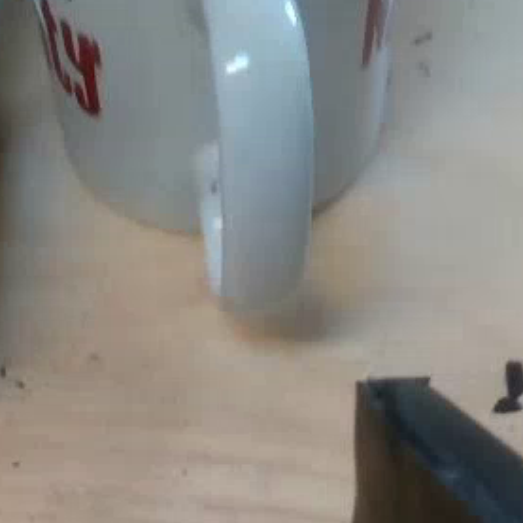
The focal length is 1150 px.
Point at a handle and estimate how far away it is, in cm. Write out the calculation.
Position in the image: (255, 170)
Edge pixels: (218, 131), (312, 127)
Size in pixels = √((312 − 218)² + (131 − 127)²) = 94 px
True size ≈ 1.6 cm
Distance from the camera = focal length × true size / size in pixels = 1150 × 1.6 / 94 = 19.6 cm
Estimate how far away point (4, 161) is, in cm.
29.2
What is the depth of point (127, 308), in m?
0.26
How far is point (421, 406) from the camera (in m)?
0.12
